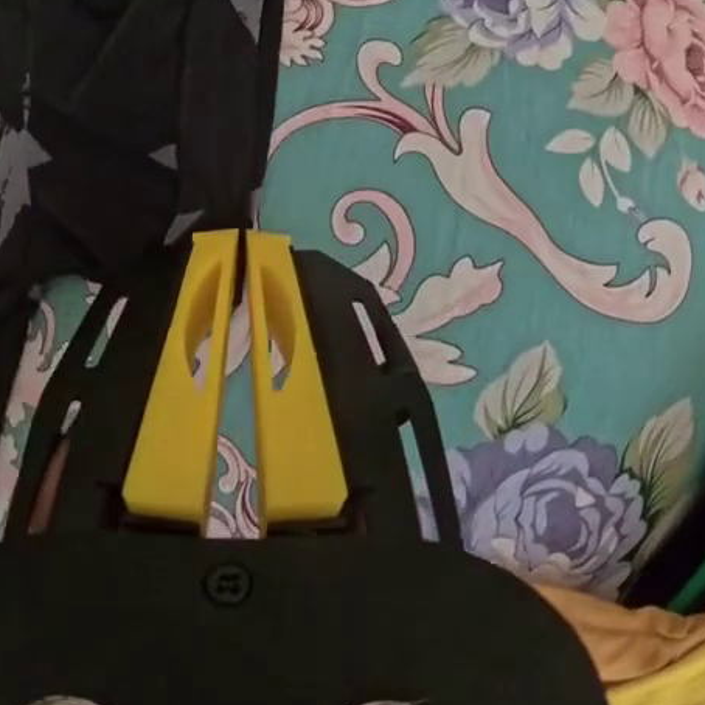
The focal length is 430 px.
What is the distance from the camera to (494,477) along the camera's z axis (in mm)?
216

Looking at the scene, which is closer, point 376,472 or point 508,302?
point 376,472

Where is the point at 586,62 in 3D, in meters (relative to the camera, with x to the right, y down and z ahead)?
(0.132, -0.133, 0.180)

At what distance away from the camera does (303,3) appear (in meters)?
0.183

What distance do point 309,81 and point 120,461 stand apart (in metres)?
0.201

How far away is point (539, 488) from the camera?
21.6 cm

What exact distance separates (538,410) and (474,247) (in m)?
0.084

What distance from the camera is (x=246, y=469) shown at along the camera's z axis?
0.219 metres

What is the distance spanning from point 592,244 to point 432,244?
0.080 metres

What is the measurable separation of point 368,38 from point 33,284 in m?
0.249

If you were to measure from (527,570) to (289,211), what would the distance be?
22.6 cm

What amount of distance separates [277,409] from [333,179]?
154 millimetres

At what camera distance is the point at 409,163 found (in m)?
0.195

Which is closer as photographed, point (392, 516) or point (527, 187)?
point (392, 516)

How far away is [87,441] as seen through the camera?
63mm

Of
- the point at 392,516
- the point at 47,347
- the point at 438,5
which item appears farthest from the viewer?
the point at 47,347

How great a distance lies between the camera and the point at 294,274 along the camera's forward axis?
3.92 inches

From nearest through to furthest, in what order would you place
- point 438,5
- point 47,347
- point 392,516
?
point 392,516 → point 438,5 → point 47,347

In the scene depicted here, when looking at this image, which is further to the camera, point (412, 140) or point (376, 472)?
point (412, 140)

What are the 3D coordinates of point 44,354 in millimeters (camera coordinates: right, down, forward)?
(-189, 11, 228)

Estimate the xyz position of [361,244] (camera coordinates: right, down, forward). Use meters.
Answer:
(0.005, -0.050, 0.203)

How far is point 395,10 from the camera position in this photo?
182mm

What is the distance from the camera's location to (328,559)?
2.23 inches
